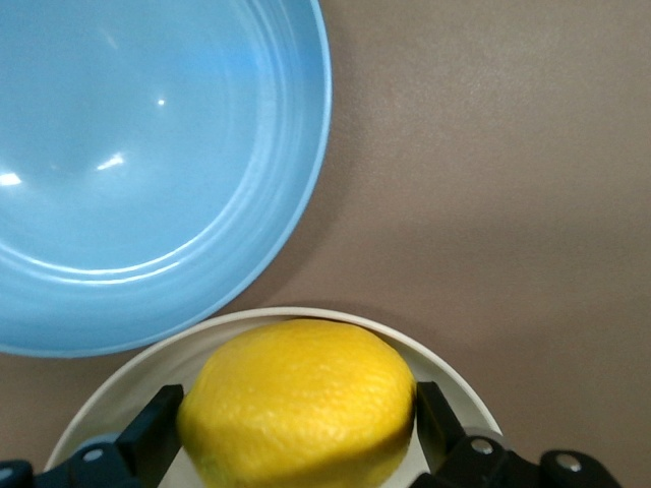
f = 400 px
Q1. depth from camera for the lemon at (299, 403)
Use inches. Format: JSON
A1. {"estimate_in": 4.7}

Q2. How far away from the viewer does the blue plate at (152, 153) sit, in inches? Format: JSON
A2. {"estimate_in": 6.4}

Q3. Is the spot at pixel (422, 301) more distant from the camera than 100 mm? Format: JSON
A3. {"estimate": true}

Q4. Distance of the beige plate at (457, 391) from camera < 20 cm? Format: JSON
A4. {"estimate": true}

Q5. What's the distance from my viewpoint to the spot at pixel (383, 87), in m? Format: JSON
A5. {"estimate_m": 0.165}

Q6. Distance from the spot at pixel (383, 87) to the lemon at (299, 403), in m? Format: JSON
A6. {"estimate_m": 0.127}

